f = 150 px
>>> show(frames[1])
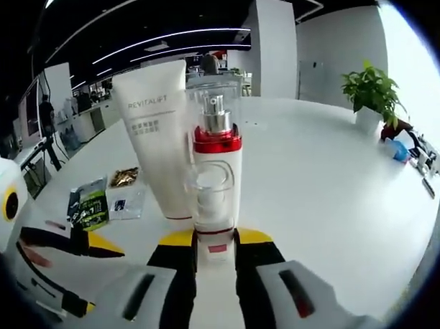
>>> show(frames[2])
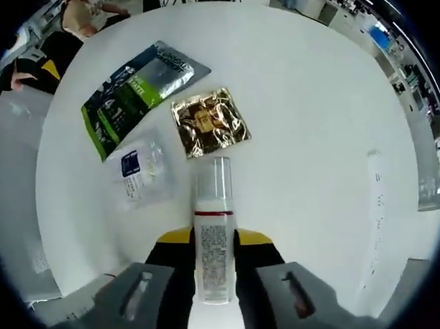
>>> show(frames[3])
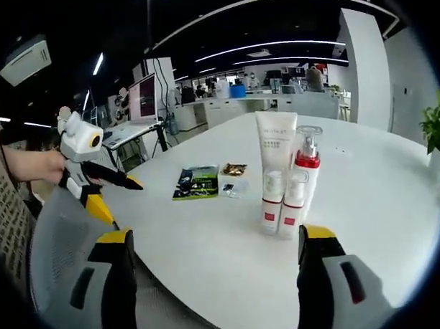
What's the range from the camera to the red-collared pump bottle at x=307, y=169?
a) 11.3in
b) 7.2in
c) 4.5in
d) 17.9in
b
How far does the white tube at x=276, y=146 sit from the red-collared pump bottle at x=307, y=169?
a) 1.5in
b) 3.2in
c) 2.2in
c
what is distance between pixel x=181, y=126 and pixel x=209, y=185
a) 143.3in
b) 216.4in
a
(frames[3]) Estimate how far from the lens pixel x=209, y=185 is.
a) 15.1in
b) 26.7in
a
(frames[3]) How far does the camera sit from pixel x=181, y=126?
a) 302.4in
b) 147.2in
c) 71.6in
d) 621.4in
b
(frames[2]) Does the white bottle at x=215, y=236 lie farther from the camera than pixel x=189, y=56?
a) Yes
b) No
b
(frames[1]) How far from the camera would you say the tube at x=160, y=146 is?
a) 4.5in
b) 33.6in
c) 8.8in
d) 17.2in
a
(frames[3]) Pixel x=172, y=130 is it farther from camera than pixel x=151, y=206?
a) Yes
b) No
a
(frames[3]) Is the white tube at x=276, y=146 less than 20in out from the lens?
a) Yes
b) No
a
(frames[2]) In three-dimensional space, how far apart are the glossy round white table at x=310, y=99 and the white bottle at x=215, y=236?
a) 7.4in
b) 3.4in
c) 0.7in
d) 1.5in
a
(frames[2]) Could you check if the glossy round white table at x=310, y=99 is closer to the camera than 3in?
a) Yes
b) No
b
